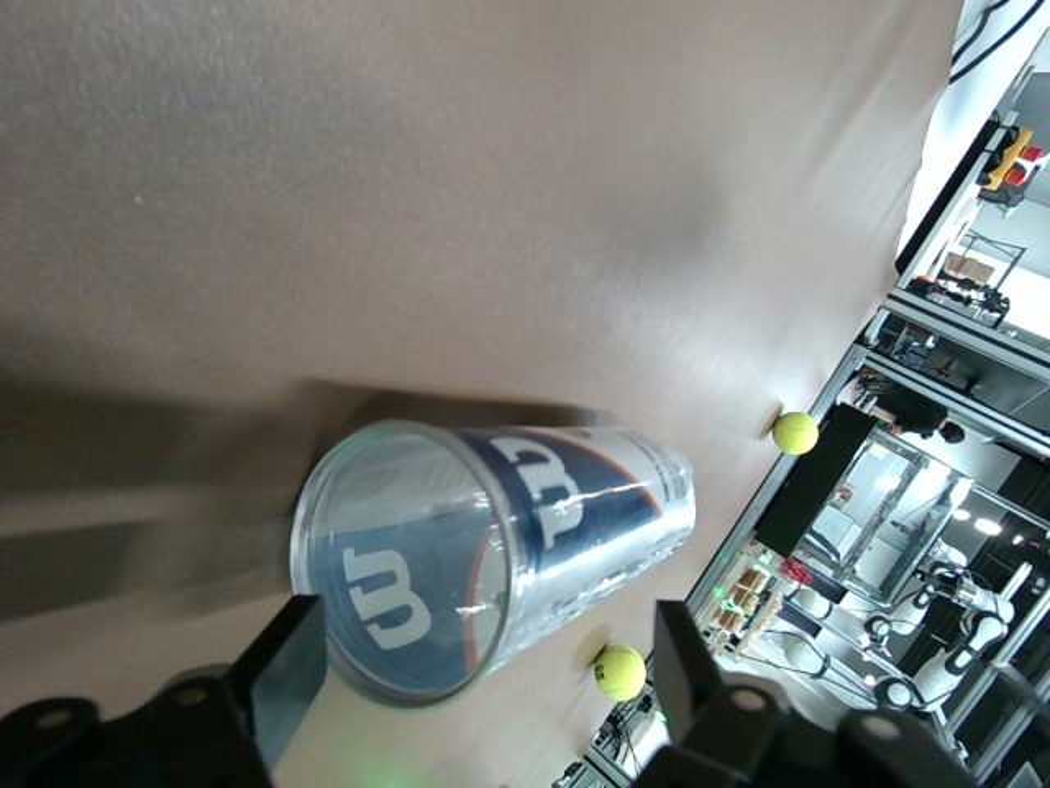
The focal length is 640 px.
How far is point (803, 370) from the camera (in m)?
0.920
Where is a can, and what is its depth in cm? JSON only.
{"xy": [450, 545], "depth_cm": 20.2}
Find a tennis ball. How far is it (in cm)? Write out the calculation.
Pixel: (617, 665)
Opposite edges: (602, 689), (638, 653)
Size in pixels = sqrt((638 - 602)^2 + (689 - 653)^2) = 51 px
Physical size: about 6.5 cm
Depth = focal length * physical size / size in pixels = 640 * 6.5 / 51 = 81.6 cm
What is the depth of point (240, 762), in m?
0.085
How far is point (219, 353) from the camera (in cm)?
14.0
